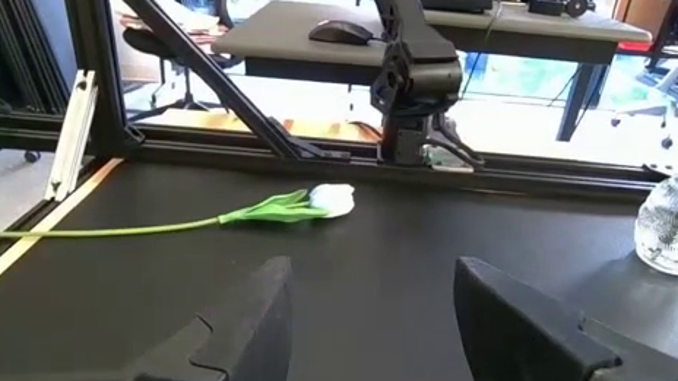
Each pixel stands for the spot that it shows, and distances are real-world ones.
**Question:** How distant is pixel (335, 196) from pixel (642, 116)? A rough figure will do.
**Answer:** 360 centimetres

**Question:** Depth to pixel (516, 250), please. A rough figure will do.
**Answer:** 47 centimetres

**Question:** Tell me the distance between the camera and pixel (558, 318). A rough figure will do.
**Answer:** 7 centimetres

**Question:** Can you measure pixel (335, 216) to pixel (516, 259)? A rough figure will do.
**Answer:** 18 centimetres

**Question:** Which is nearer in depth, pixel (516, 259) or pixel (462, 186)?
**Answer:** Pixel (516, 259)

